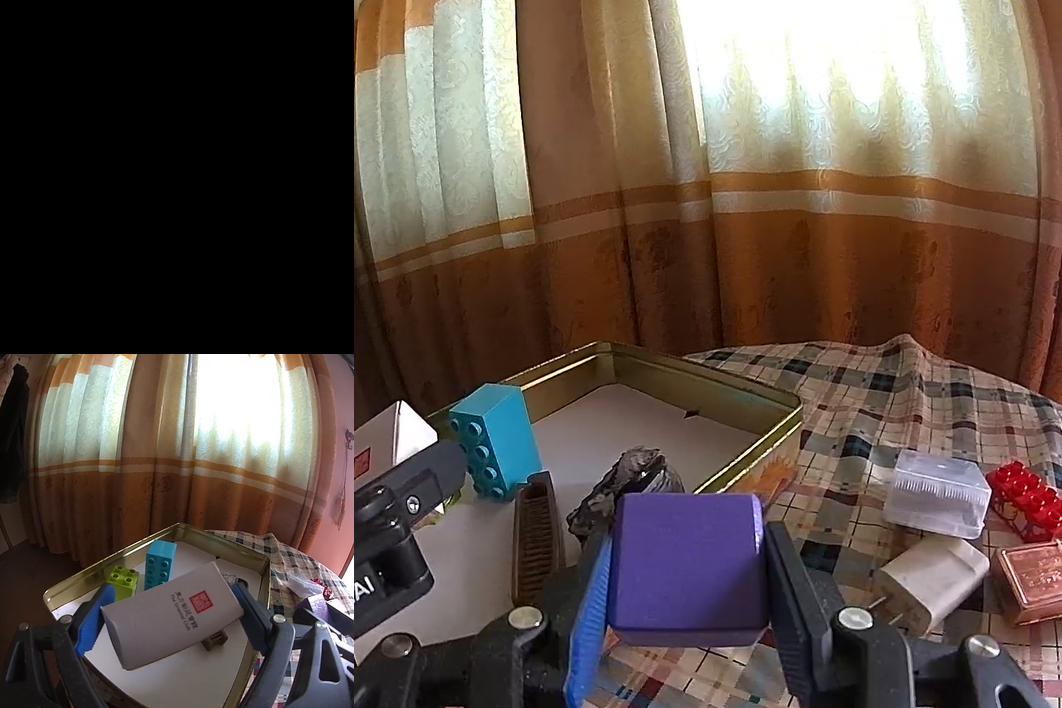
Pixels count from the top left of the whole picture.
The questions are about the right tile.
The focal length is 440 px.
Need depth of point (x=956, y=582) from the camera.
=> It's about 0.154 metres away.
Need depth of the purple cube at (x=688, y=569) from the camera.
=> It's about 0.094 metres away.
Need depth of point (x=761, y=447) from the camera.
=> It's about 0.220 metres away.
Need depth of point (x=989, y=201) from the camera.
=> It's about 0.532 metres away.
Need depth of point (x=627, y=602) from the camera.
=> It's about 0.088 metres away.
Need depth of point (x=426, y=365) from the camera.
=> It's about 1.183 metres away.
